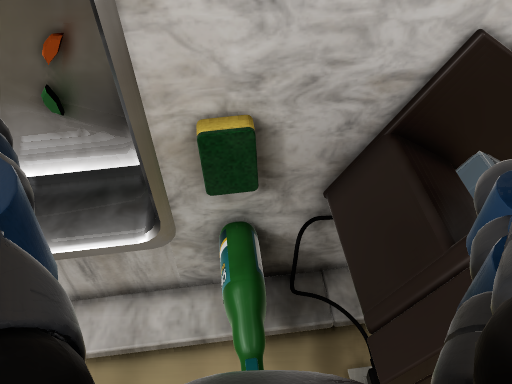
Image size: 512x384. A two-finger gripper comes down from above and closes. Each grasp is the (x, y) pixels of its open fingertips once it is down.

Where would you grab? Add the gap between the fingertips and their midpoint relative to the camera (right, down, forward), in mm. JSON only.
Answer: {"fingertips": [[39, 101], [66, 98]], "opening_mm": 40, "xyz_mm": [-306, -139, 676]}

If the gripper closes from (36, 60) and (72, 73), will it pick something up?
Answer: No

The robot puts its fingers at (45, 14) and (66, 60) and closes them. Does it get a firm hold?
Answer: No

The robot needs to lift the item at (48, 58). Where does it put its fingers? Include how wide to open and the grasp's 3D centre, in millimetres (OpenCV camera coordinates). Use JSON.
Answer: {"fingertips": [[37, 35], [67, 52]], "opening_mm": 41, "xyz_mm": [-279, -203, 616]}

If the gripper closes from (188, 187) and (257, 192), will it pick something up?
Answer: No

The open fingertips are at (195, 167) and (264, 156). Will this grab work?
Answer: Yes

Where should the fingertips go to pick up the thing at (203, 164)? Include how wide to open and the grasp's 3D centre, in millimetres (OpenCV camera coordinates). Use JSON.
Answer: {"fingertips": [[191, 155], [264, 147]], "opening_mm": 87, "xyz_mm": [-33, -48, 537]}

